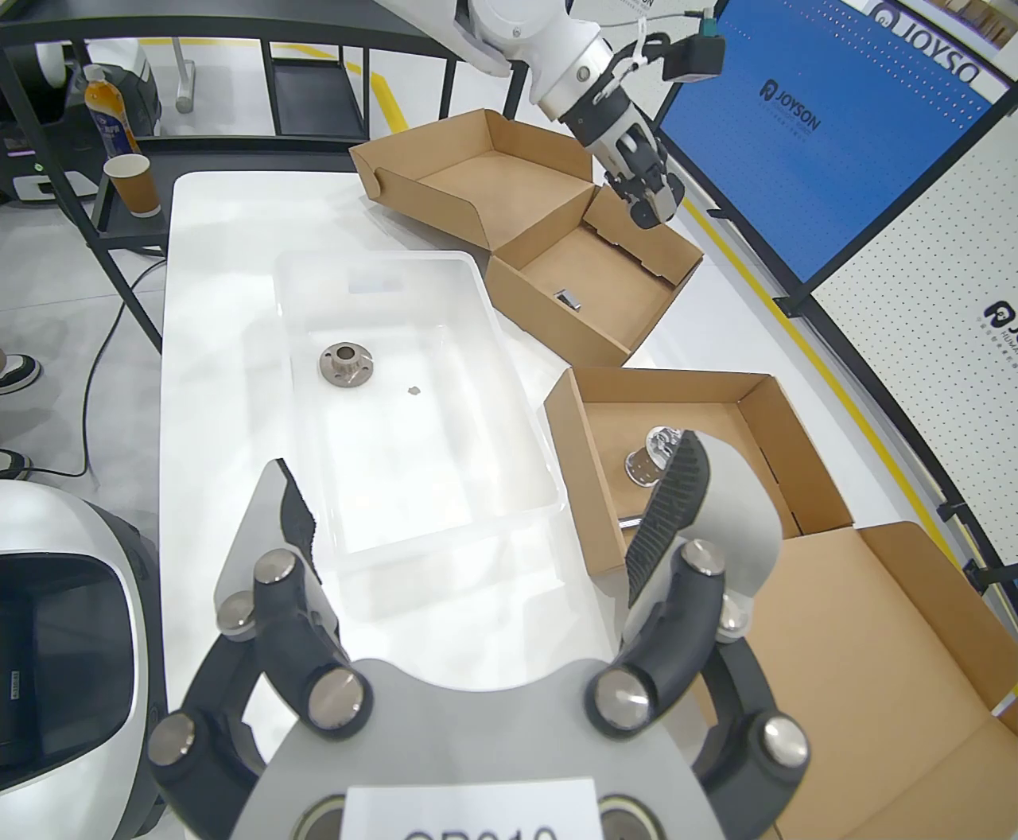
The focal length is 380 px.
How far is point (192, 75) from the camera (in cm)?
150.7
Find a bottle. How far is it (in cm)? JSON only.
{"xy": [107, 114], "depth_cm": 64.6}
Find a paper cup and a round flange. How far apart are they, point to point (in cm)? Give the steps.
Paper cup: at (129, 173), depth ≈ 64.4 cm
Round flange: at (347, 366), depth ≈ 39.0 cm
Offset across the image ≈ 66.7 cm
Depth offset = 64.4 - 39.0 = 25.4 cm
Distance = sqrt(offset across the image^2 + depth offset^2) = sqrt(66.7^2 + 25.4^2) = 71.4 cm
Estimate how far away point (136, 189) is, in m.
0.666
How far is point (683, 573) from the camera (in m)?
0.074
